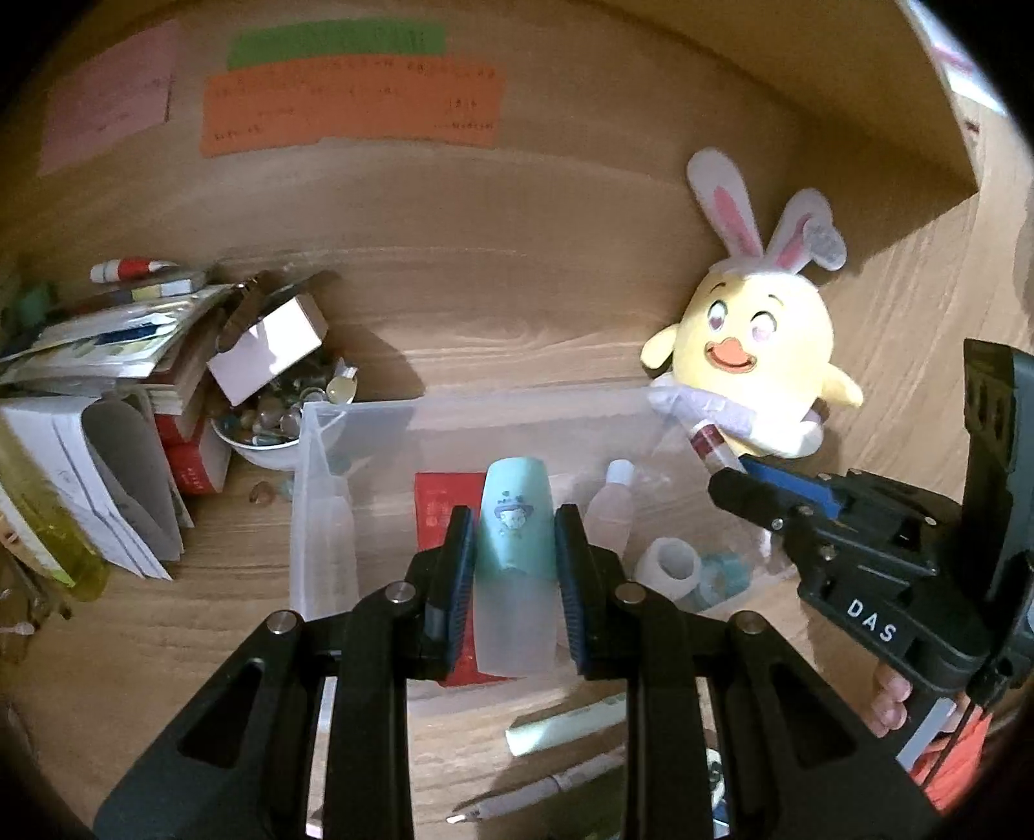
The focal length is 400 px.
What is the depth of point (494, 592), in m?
0.11
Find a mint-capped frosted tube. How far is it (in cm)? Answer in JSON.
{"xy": [516, 569], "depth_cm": 10.6}
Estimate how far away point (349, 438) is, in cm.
21.5
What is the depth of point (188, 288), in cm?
17.1
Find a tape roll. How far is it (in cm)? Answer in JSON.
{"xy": [669, 563], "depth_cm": 22.4}
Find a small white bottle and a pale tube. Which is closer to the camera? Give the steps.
Small white bottle: pixel (614, 498), depth ≈ 26.0 cm
Pale tube: pixel (569, 724), depth ≈ 14.8 cm
Depths: 14.8 < 26.0
Closer: pale tube
